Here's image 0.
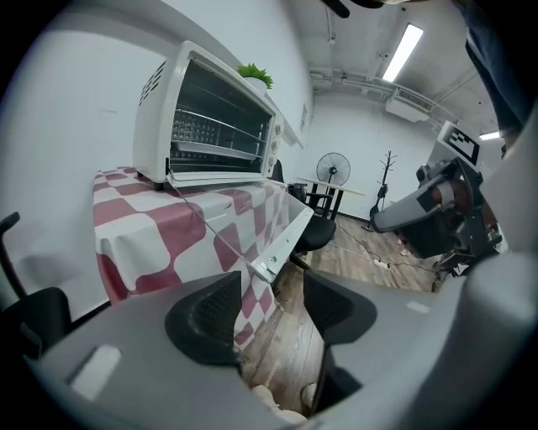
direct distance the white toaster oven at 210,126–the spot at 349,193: 289.0 centimetres
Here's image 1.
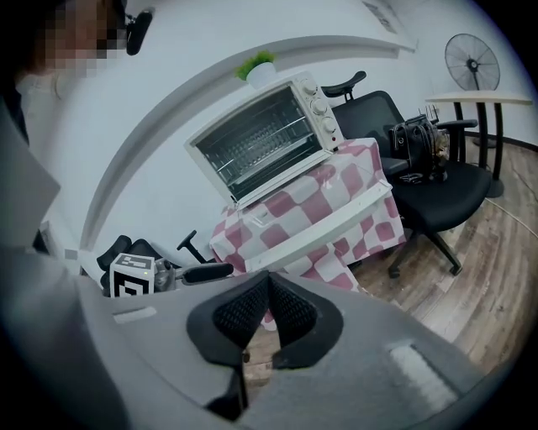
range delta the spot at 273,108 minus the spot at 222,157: -15.1 centimetres
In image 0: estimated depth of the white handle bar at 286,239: 20.2 centimetres
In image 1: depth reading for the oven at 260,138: 51.5 centimetres
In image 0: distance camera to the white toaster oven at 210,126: 42.0 centimetres
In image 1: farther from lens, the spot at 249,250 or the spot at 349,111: The spot at 349,111
